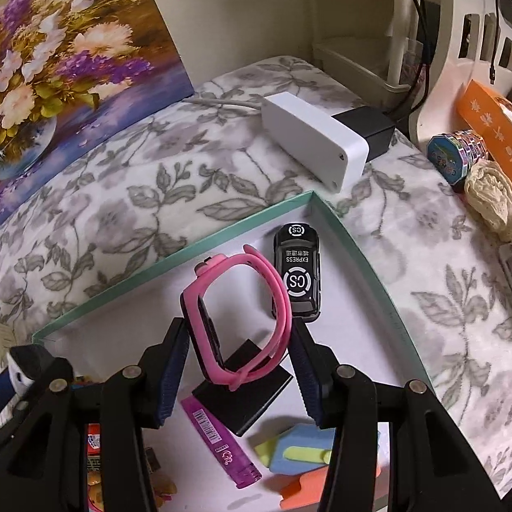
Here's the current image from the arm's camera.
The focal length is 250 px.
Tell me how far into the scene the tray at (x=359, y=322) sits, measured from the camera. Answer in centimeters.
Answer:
16.1
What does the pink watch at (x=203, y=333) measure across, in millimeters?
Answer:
48
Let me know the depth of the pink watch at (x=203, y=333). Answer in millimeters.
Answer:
107
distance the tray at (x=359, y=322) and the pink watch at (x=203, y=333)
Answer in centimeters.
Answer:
11.5
